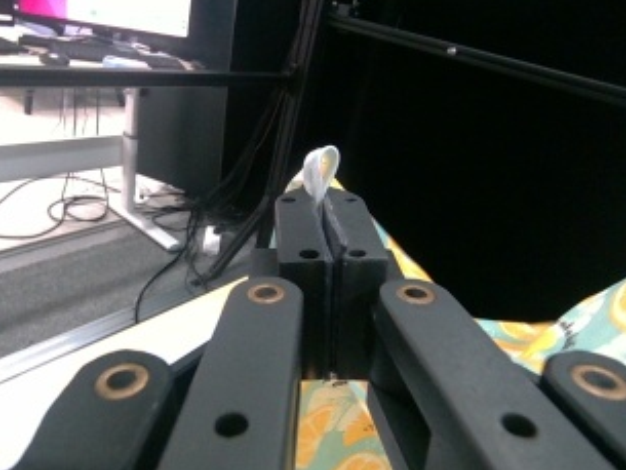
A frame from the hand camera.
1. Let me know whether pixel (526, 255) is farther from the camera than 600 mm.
yes
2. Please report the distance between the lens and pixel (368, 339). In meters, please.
0.088 m
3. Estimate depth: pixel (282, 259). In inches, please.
3.4 in
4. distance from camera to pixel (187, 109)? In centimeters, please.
191.1 cm
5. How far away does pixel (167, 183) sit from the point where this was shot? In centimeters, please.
215.4 cm
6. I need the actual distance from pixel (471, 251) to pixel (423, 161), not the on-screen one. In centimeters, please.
32.1 cm
